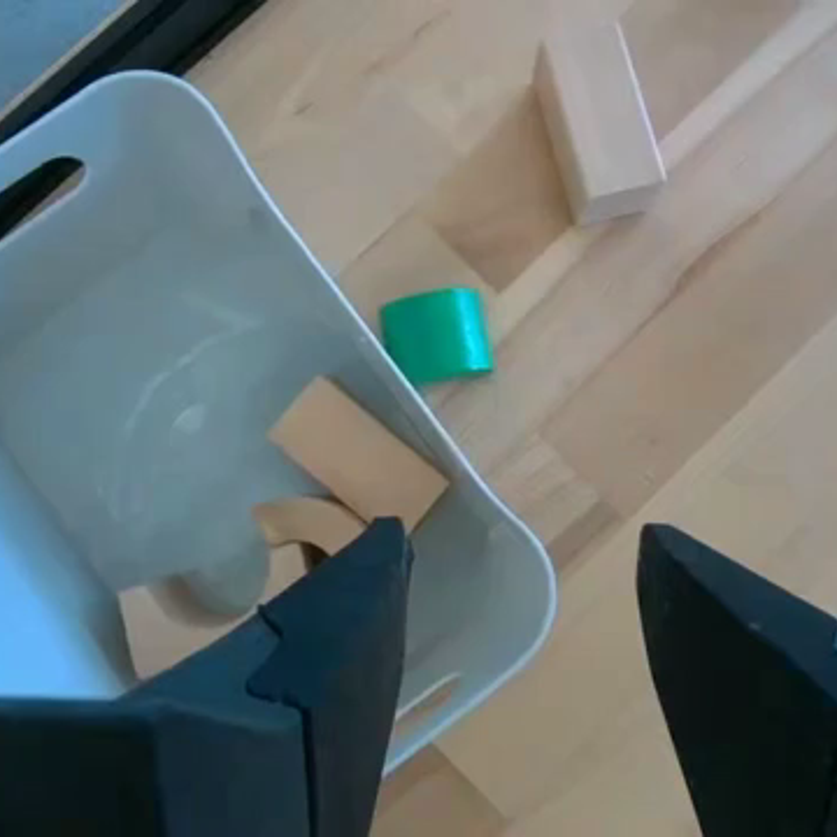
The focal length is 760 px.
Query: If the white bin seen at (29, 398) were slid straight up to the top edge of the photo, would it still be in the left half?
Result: yes
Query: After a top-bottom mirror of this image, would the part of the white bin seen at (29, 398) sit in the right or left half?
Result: left
